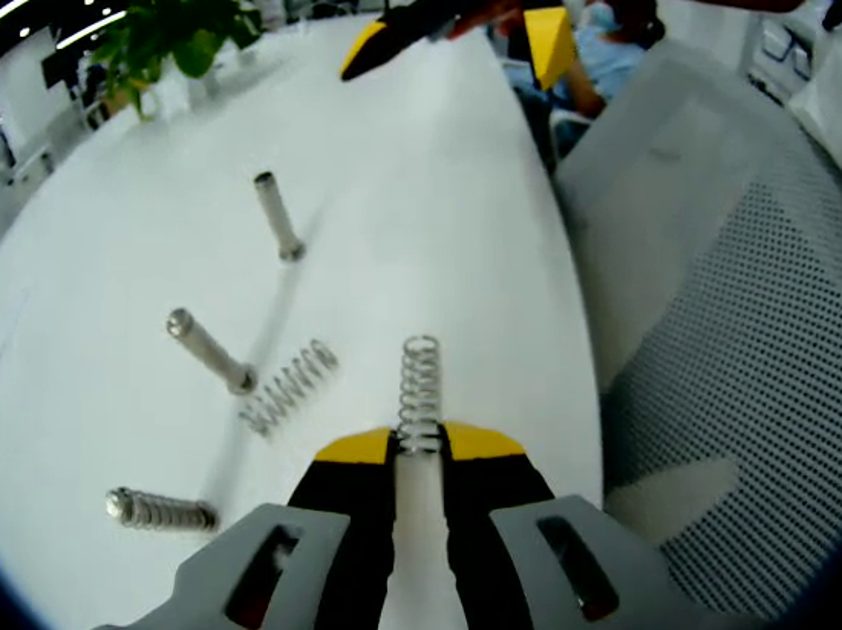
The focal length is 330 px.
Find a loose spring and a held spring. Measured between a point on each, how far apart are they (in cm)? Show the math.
Loose spring: pixel (288, 387), depth ≈ 14.1 cm
Held spring: pixel (418, 369), depth ≈ 14.6 cm
Difference in the image plane ≈ 6.3 cm
Depth difference = 14.6 - 14.1 = 0.5 cm
Total distance = √(difference in the image plane² + depth difference²) = √(6.3² + 0.5²) = 6.3 cm
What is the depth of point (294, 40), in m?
0.807
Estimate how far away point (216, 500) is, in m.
0.102
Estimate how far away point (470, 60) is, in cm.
48.9
